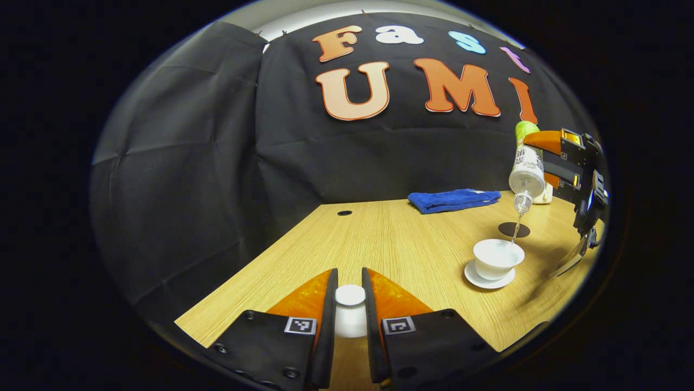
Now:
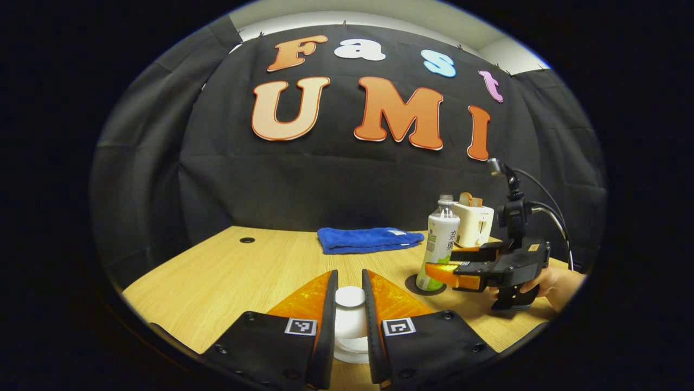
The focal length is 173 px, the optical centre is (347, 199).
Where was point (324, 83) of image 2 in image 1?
[384, 66]
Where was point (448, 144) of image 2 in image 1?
[504, 111]
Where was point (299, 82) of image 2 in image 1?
[360, 68]
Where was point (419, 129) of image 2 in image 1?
[477, 100]
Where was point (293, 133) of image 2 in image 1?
[371, 111]
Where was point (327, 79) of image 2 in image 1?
[385, 63]
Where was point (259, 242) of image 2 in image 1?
[357, 212]
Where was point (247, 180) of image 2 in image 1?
[334, 159]
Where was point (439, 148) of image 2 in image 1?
[498, 115]
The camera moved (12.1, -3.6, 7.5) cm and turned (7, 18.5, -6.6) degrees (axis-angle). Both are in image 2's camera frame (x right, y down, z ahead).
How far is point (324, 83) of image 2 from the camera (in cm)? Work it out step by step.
In image 1: (384, 66)
Lens distortion: too large to triangulate
Depth by eye ≈ 52.1 cm
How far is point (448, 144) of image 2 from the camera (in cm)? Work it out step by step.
In image 1: (504, 111)
Lens distortion: too large to triangulate
Depth by eye ≈ 58.6 cm
